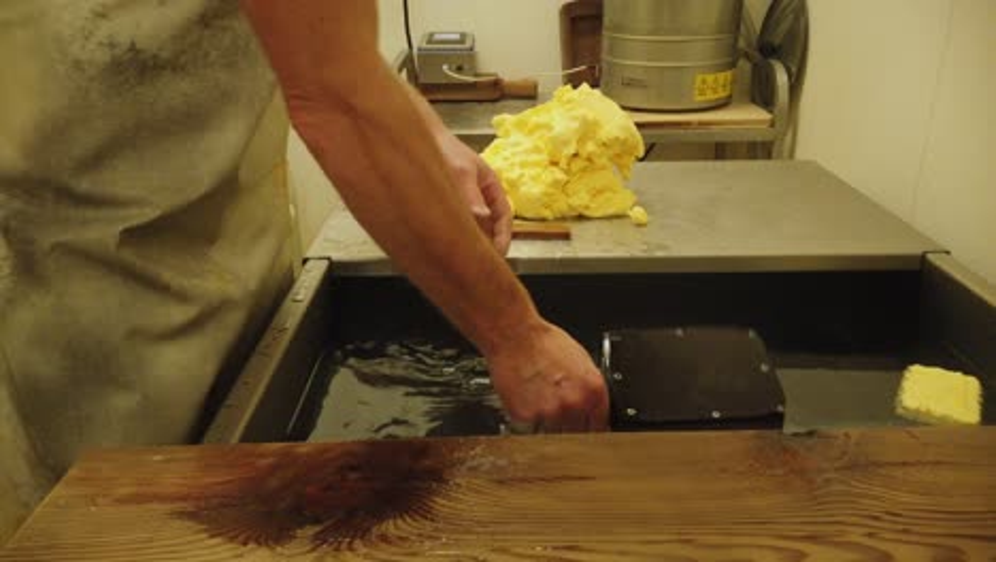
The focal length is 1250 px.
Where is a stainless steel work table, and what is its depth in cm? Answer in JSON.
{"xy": [701, 226], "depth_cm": 150.1}
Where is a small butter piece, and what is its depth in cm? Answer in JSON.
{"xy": [939, 397], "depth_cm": 123.8}
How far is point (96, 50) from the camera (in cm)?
99.9
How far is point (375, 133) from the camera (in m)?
0.95
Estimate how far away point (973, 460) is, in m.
0.93
